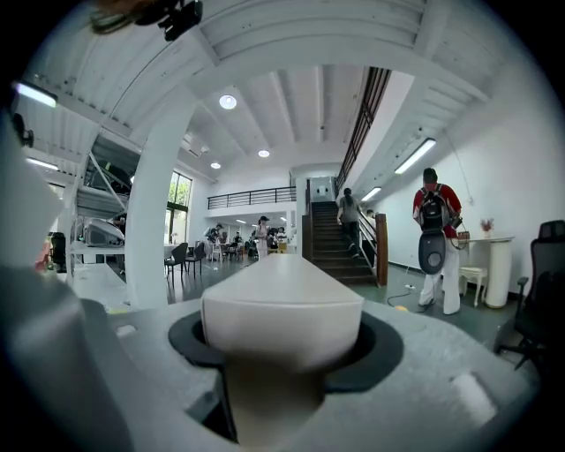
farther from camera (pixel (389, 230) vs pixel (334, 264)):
Pixel (389, 230).
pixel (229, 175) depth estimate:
7.6m.
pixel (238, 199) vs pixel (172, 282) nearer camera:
Pixel (172, 282).
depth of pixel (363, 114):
2.2m.
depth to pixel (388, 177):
3.1m.
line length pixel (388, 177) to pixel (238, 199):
7.0m.
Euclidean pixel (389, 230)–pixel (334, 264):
2.6m.
